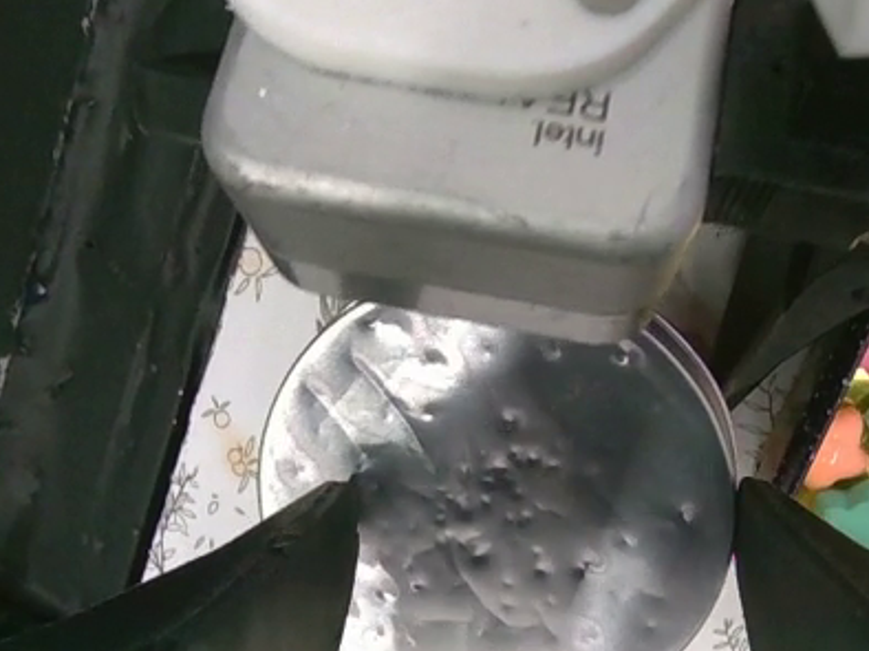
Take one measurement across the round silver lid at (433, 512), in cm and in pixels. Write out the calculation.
Real span ≈ 8.2 cm
Edge pixels: (262, 503), (731, 530)
Span in pixels = sqrt((731 - 262)^2 + (530 - 503)^2) = 470 px
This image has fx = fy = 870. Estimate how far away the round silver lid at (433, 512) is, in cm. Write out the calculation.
Distance = focal length * real span / span in pixels = 870 * 8.2 / 470 = 15.2 cm
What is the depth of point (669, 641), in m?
0.152
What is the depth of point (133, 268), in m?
0.277
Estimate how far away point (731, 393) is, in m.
0.216
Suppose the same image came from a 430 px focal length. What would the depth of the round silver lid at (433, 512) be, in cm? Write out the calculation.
Distance = focal length * real span / span in pixels = 430 * 8.2 / 470 = 7.5 cm
